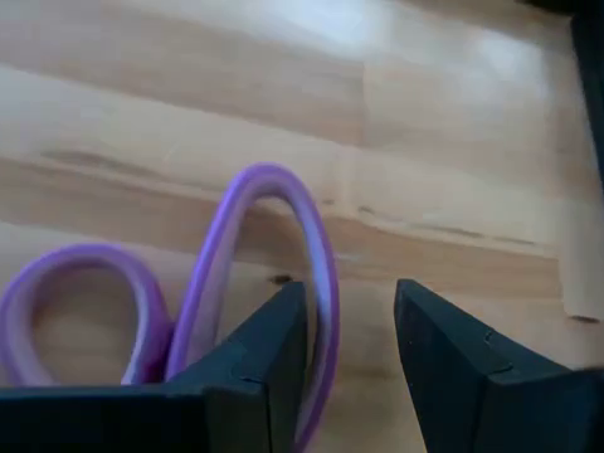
closest to lens, the scissors located at (195, 296) or the surface at (222, 77): the scissors located at (195, 296)
which nearer the surface at (477, 186) or the surface at (525, 402): the surface at (525, 402)
Euclidean the surface at (390, 156)–the scissors located at (195, 296): 76 millimeters
the surface at (390, 156) camera distance: 134 millimeters
camera range to the surface at (18, 223): 100 millimeters
the surface at (477, 186) to the surface at (427, 340) straight line: 78 millimeters
the surface at (427, 340) depth estimate: 79 millimeters
